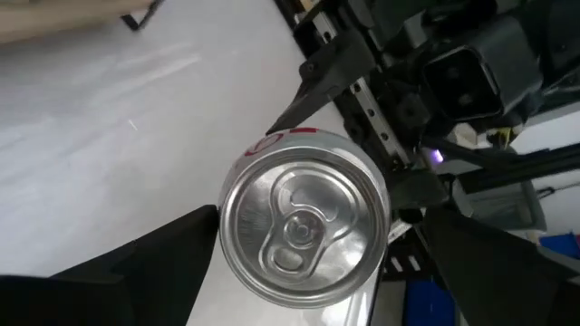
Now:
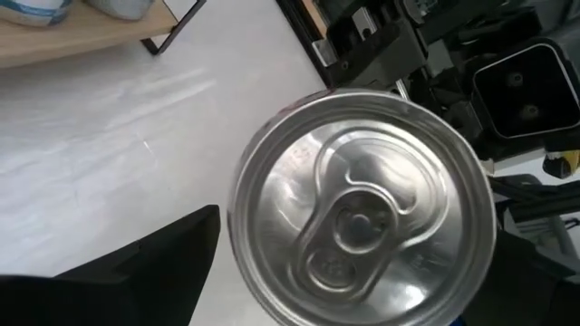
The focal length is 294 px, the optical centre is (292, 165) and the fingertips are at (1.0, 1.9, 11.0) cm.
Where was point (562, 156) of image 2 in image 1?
[497, 132]
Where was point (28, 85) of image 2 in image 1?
[12, 61]
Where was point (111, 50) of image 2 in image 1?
[92, 26]
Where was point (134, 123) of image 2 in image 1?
[119, 99]
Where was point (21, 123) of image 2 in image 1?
[9, 98]
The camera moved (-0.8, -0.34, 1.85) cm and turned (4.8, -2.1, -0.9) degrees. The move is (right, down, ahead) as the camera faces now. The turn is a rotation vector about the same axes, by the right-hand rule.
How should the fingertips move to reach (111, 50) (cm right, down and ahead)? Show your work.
Match in image 1: (92, 26)
Lens distortion: small
With the camera's turn undone = (92, 26) rotated by (-4.8, 2.1, 0.9) degrees = (116, 55)
Parallax in x = 116 - 111 = 5 px, too small to triangulate
Estimated depth: about 26.0 cm
Right of the camera: about -16.2 cm
Down from the camera: about -10.3 cm
Offset = (right, down, depth) - fingertips = (-16.2, -10.3, 26.0) - (1.0, 1.9, 11.0) = (-17.2, -12.2, 15.0) cm
Would closing now pinch that exact spot? no
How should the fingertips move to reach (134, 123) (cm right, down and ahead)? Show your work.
Match in image 1: (119, 99)
Lens distortion: small
With the camera's turn undone = (119, 99) rotated by (-4.8, 2.1, 0.9) degrees = (137, 123)
Parallax in x = 137 - 134 = 3 px, too small to triangulate
Estimated depth: about 25.4 cm
Right of the camera: about -13.8 cm
Down from the camera: about -3.7 cm
Offset = (right, down, depth) - fingertips = (-13.8, -3.7, 25.4) - (1.0, 1.9, 11.0) = (-14.8, -5.6, 14.4) cm
Would closing now pinch that exact spot? no
